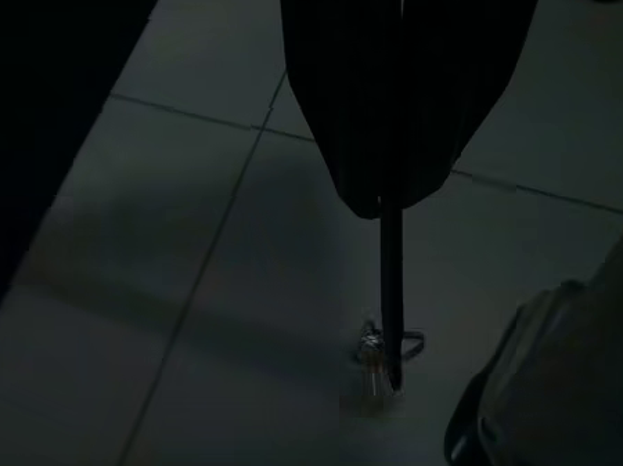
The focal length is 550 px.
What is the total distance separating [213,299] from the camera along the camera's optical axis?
60.2 cm

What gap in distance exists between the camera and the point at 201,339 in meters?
0.585

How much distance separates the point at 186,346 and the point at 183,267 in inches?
3.58

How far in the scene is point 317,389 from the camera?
21.54 inches

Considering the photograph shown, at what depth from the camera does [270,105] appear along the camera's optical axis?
26.87 inches

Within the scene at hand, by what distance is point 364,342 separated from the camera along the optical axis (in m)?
0.558

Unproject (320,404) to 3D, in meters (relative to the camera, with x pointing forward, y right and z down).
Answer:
(0.541, 0.009, 0.173)

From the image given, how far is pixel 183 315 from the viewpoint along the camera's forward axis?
0.599 m

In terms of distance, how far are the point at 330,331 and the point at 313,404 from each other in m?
0.077

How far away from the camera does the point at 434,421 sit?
522mm

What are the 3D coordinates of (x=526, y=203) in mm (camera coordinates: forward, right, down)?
(601, 239, -32)

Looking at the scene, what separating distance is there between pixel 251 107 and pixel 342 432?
39.9 cm

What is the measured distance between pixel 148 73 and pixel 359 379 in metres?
0.481

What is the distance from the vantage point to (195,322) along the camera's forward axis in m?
0.594

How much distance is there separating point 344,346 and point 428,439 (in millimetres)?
124

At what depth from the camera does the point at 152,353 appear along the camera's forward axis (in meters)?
0.588

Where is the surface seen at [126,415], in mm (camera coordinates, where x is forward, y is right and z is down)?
(565, -192, 190)
